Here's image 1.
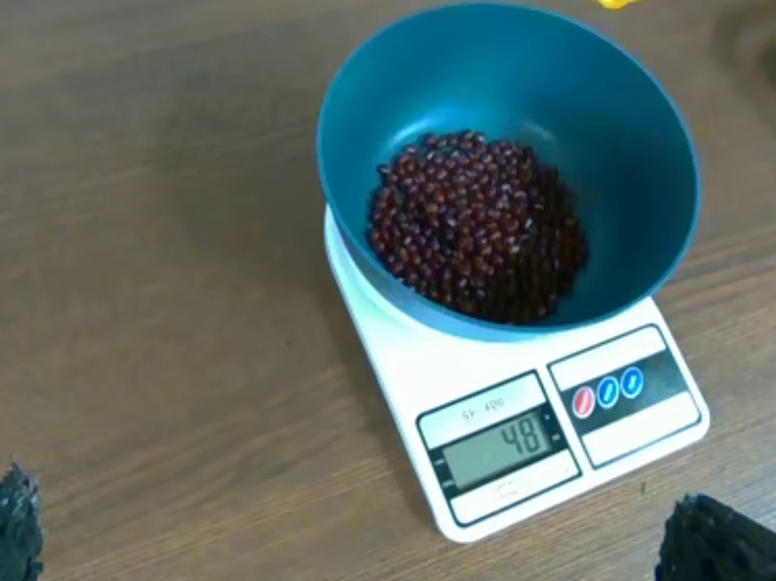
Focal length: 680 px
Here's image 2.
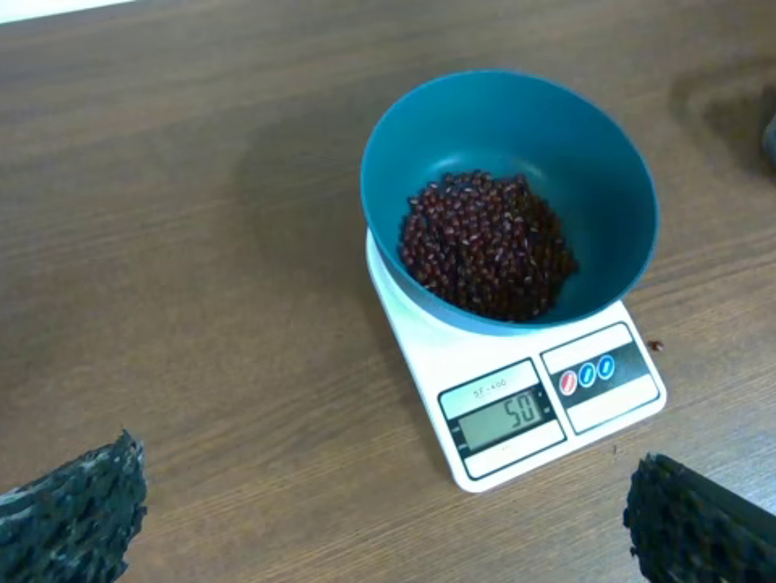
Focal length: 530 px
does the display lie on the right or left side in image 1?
Right.
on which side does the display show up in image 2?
Right.
